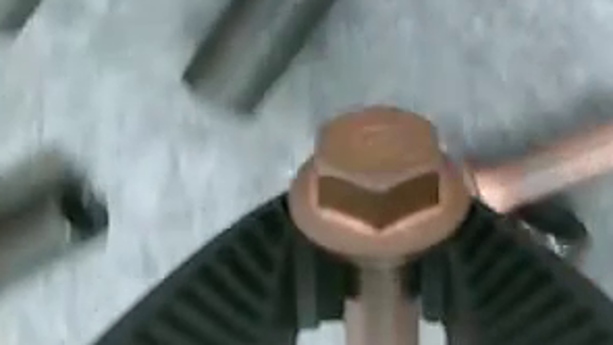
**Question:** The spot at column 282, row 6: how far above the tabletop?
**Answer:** 1.5 centimeters.

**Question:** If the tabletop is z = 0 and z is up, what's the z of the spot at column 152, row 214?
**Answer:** 0.0 centimeters.

